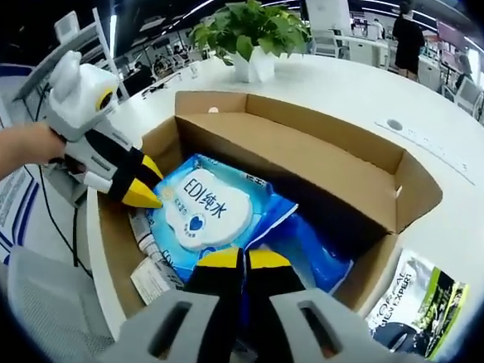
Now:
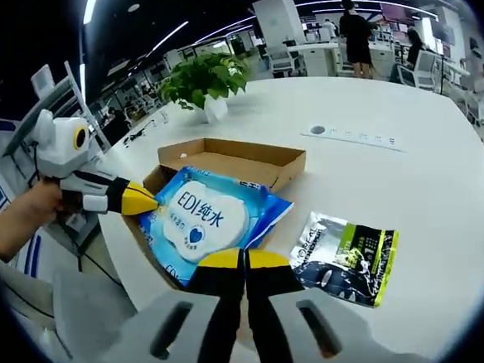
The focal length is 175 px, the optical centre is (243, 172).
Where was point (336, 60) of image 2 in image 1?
[381, 61]
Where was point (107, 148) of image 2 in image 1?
[124, 99]
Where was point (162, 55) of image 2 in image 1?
[199, 19]
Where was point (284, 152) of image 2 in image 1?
[376, 142]
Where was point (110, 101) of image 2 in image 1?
[139, 57]
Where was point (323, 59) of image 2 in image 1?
[369, 56]
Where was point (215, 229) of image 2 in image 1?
moved
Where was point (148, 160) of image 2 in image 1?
[164, 114]
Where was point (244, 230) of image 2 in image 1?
moved
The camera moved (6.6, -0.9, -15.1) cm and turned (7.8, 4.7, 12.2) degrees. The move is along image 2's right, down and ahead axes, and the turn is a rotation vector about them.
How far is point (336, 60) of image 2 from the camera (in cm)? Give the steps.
Match in image 1: (381, 61)
Lens distortion: too large to triangulate
Depth by eye ≈ 230.7 cm
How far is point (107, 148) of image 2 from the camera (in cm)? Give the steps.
Match in image 1: (124, 99)
Lens distortion: too large to triangulate
Depth by eye ≈ 166.1 cm
